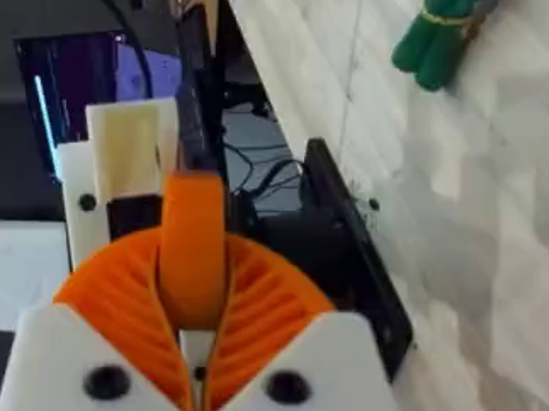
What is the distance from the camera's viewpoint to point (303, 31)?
1.833 feet

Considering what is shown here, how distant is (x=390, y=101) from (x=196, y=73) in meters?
0.555

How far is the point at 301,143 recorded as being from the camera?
0.590 meters

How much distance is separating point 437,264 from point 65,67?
1.913 metres

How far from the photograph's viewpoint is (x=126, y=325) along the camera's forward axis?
155mm

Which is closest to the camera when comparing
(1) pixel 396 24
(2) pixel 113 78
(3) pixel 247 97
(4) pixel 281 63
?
(1) pixel 396 24

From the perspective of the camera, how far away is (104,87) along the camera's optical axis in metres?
2.105

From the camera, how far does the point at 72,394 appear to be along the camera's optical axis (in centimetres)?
12.6

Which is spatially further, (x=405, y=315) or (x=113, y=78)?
(x=113, y=78)

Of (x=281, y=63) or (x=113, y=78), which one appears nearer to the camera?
(x=281, y=63)

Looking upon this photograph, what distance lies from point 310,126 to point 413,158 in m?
0.192

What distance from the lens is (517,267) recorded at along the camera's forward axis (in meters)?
0.300

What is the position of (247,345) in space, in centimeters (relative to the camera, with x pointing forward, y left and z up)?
(15.3, 0.7, -3.5)

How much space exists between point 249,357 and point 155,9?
2.619m

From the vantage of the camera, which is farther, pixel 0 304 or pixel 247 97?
pixel 247 97

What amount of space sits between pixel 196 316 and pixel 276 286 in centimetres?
2.3

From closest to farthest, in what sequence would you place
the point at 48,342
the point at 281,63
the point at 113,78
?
the point at 48,342 → the point at 281,63 → the point at 113,78

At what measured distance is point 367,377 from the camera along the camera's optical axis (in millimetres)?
137

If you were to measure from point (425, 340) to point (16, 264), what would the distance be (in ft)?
0.799

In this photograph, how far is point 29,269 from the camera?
29.8 cm

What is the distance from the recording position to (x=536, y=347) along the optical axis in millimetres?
292

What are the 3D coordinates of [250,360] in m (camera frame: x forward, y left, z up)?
(0.149, 0.006, -0.037)

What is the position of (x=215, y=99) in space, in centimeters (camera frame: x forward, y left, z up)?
(91.6, 8.9, 15.7)
